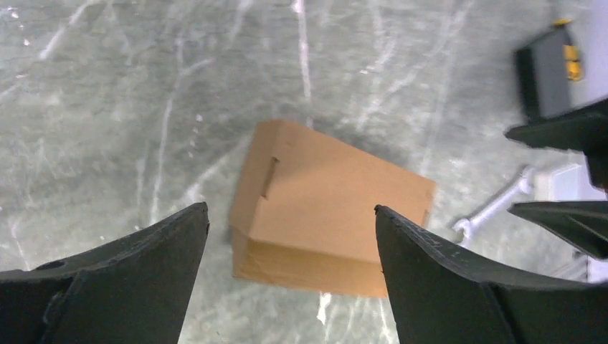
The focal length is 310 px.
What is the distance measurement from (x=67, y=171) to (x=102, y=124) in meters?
0.04

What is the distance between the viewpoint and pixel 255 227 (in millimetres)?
220

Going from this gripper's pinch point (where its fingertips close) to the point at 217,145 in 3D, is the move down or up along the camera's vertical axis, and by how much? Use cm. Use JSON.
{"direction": "up", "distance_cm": 4.1}

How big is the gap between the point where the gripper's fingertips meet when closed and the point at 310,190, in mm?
91

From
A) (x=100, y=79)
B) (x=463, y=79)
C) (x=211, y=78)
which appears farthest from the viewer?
(x=463, y=79)

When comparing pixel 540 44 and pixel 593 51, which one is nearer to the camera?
pixel 540 44

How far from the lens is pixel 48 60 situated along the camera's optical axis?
0.644 ft

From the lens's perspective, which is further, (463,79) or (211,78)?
(463,79)

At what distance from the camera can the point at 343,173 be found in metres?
0.25

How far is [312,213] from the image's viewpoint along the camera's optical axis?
24.3 cm

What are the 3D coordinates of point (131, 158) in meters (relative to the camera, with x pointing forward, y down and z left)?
(0.224, -0.011, 0.125)

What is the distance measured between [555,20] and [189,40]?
1.876ft

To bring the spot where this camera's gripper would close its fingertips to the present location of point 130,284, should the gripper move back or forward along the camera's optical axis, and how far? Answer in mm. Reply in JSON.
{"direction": "back", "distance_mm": 66}

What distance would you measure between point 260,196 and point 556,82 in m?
0.50

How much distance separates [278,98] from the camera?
0.904ft

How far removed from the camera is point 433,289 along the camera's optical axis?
0.08 m

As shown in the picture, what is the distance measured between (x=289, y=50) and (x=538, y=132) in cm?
23.7

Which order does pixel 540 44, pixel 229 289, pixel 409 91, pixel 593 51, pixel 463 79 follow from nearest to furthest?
pixel 229 289, pixel 409 91, pixel 463 79, pixel 540 44, pixel 593 51

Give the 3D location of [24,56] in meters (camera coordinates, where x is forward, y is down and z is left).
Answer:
(0.191, -0.073, 0.173)

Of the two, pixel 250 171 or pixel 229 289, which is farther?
pixel 229 289

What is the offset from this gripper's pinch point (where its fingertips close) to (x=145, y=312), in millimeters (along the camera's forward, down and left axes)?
(-58, 24, 41)

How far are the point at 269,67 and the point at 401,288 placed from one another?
0.712ft

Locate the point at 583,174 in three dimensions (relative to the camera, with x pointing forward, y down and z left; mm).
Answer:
(593, 1, -543)

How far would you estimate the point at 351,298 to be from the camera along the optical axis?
1.118ft

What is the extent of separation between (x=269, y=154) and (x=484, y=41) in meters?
0.36

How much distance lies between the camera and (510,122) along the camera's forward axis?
0.46 metres

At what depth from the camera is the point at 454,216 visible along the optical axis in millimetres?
415
